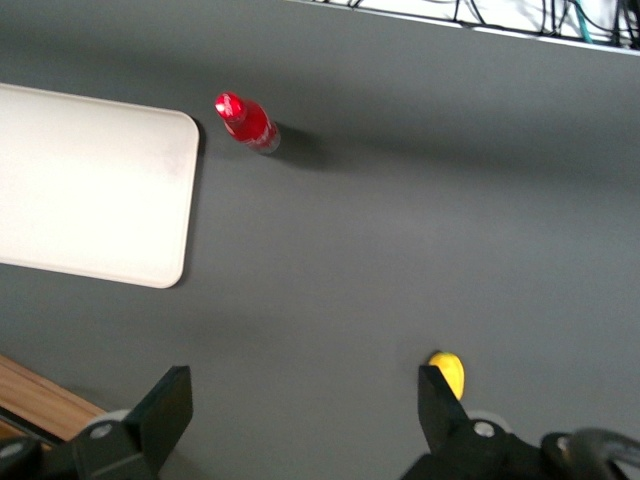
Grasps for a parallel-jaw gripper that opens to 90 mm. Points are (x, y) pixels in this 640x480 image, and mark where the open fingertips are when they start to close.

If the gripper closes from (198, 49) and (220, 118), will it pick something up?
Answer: No

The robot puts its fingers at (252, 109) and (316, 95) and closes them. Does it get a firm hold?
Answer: No

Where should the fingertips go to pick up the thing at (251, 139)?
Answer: [[208, 133], [268, 100]]

